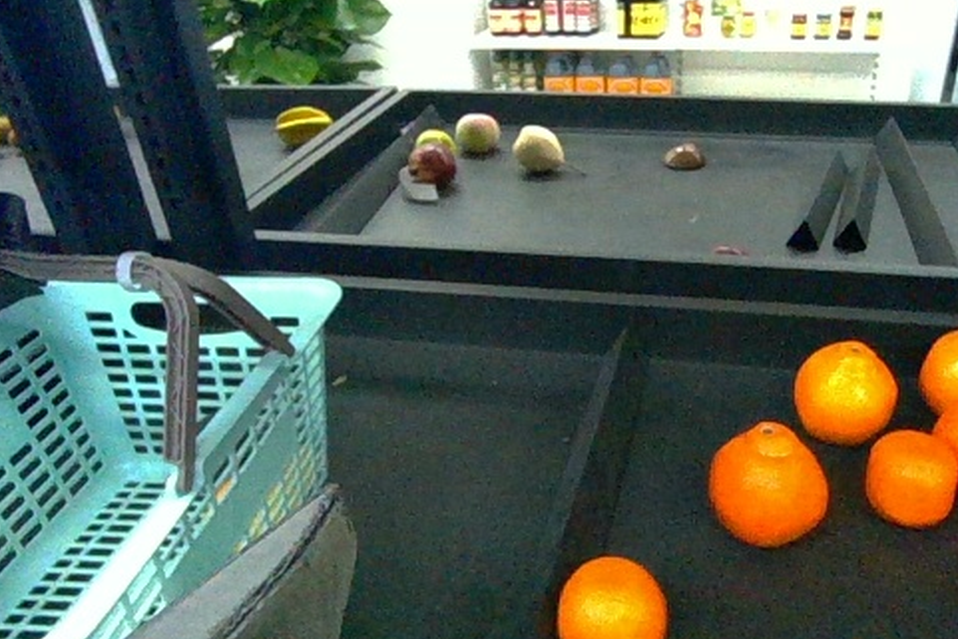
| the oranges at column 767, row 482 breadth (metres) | 0.095 |
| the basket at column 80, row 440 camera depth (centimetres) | 72.2 |
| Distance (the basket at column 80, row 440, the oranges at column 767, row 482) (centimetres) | 61.8 |
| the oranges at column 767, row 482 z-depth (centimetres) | 62.9 |
